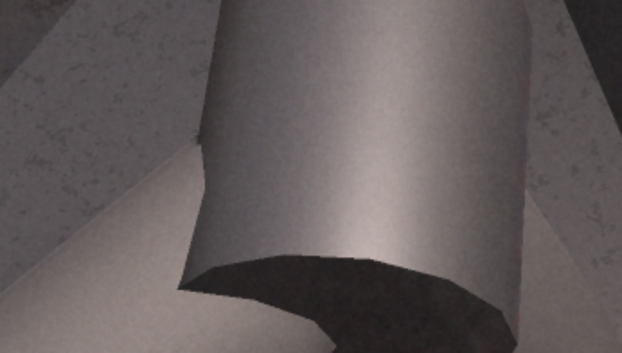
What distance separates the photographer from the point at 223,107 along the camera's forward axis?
266 millimetres

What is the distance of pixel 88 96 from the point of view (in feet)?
2.335

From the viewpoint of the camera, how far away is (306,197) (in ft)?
0.805

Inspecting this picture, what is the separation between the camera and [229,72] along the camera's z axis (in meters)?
0.269
